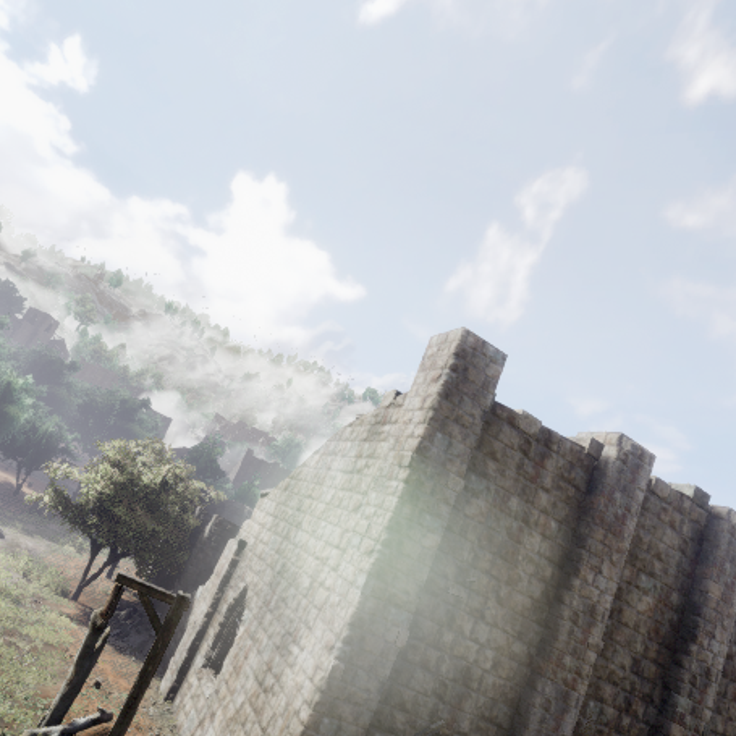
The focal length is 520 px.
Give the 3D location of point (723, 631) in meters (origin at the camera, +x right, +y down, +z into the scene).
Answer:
(9.17, 6.93, 14.05)

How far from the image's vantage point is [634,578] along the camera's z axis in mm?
13473

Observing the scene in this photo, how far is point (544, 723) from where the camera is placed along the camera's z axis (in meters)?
11.3

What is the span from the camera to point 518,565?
1201cm

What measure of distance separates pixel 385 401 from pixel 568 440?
14.9 feet

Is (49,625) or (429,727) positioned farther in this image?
(49,625)

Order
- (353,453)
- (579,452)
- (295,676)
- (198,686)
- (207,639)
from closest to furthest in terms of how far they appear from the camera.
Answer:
(295,676)
(579,452)
(353,453)
(198,686)
(207,639)

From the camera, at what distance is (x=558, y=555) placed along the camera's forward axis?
12.5m

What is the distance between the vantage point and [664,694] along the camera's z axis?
13408 mm

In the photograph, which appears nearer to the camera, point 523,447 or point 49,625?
point 523,447

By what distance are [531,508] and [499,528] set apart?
1.00 m

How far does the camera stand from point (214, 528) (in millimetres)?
22565

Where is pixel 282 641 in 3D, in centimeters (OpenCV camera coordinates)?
(-214, 679, 1211)

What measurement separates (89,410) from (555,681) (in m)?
63.3

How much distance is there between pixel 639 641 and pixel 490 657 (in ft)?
14.8

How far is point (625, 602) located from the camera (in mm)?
13239

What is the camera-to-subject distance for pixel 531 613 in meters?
12.0

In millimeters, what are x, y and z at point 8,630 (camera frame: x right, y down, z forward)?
(-12326, 8997, 15782)

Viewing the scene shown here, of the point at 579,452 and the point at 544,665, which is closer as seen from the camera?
the point at 544,665

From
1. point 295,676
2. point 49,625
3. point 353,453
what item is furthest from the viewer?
point 49,625

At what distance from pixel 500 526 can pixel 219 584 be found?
35.3 ft

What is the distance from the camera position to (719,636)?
13952mm

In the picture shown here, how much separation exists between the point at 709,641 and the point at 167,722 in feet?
51.2
